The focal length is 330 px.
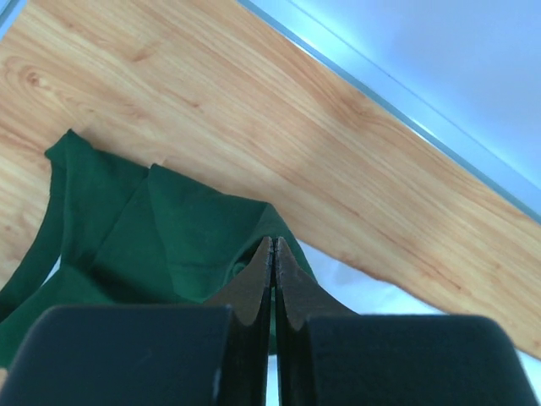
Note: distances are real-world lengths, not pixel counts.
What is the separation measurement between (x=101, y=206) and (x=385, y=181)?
0.811 feet

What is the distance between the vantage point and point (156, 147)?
280mm

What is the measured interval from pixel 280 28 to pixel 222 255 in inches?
8.05

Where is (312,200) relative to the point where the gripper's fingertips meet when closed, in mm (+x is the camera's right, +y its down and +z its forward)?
(33, -24, 146)

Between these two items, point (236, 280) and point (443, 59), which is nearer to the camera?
point (236, 280)

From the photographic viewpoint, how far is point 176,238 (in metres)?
0.277

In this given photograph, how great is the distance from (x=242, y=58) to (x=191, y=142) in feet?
0.279

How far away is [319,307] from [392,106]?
26.8 cm

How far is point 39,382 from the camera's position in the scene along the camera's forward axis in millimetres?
29

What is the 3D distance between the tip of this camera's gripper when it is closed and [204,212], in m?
0.143

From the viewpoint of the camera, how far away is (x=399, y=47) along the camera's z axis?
26.2 centimetres

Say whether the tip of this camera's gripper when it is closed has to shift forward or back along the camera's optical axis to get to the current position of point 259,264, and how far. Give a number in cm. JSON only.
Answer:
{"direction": "back", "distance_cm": 3.5}

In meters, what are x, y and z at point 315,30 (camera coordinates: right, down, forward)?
(0.035, -0.158, 0.295)

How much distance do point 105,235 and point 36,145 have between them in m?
0.094

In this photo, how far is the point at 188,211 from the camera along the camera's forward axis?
0.908ft

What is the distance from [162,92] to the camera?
27.9 cm

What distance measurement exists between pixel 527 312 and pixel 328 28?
0.333 meters

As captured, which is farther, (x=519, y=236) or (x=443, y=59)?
(x=519, y=236)

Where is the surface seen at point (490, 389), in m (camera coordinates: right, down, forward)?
(0.019, 0.016, 0.029)

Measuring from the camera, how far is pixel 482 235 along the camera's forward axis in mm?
313

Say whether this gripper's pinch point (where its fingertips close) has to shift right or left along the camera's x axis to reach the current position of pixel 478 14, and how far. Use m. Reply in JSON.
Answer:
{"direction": "right", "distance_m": 0.123}

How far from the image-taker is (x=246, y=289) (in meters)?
0.091

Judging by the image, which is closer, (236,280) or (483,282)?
(236,280)

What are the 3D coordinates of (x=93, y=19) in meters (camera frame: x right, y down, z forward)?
(-0.152, -0.155, 0.271)

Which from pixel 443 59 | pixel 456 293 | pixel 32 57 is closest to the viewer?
pixel 443 59

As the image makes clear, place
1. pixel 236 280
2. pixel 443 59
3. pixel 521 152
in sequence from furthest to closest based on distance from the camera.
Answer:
pixel 521 152
pixel 443 59
pixel 236 280

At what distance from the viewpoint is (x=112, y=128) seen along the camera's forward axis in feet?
0.905
